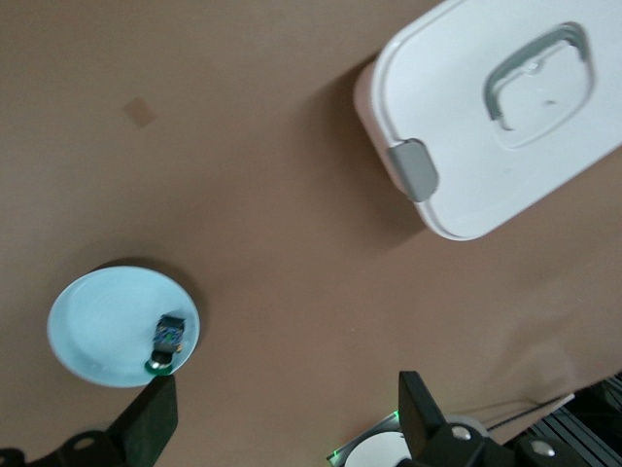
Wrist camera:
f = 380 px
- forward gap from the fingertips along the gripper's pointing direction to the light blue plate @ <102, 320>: 34.2 cm
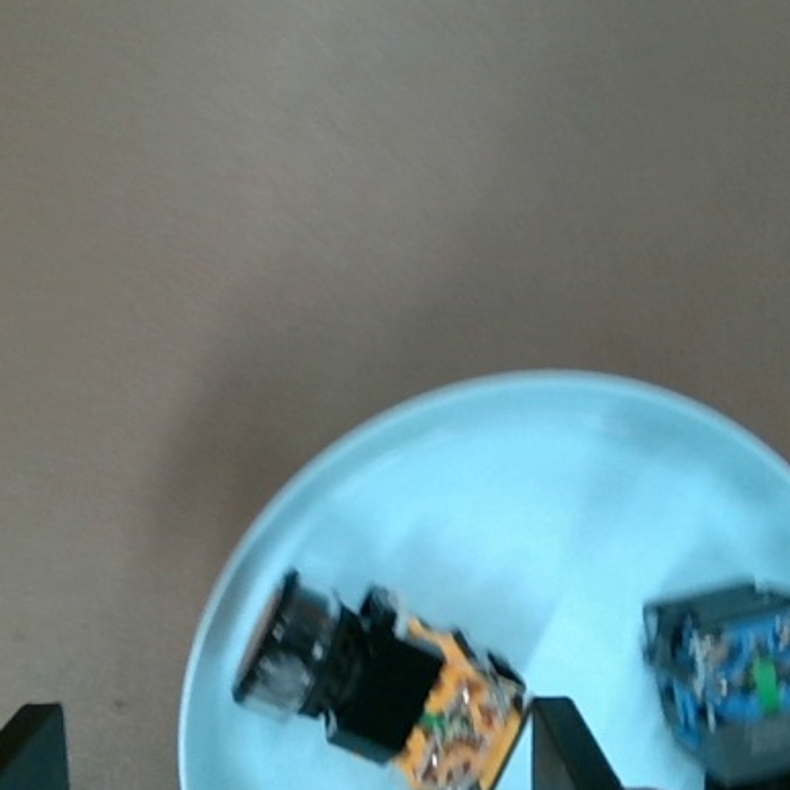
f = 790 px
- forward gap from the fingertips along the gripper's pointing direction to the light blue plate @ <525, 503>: 5.4 cm
